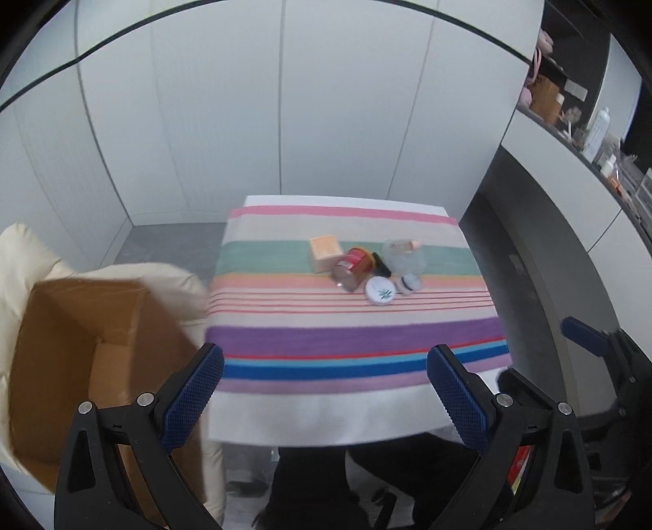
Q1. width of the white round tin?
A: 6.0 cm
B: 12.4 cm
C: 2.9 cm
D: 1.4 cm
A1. A

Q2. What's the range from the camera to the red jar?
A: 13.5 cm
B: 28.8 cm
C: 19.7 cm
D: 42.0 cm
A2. D

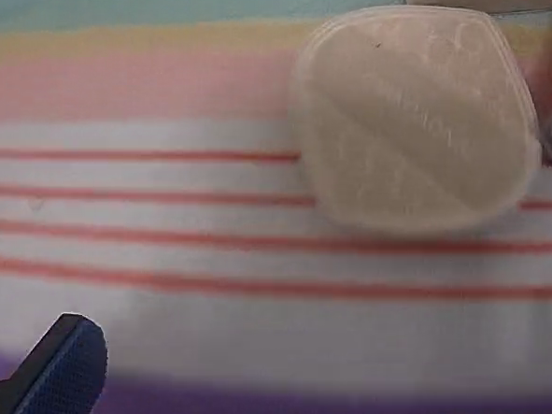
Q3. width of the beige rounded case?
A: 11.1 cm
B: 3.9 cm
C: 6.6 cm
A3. C

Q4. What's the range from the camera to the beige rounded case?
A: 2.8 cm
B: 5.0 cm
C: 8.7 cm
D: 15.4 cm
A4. D

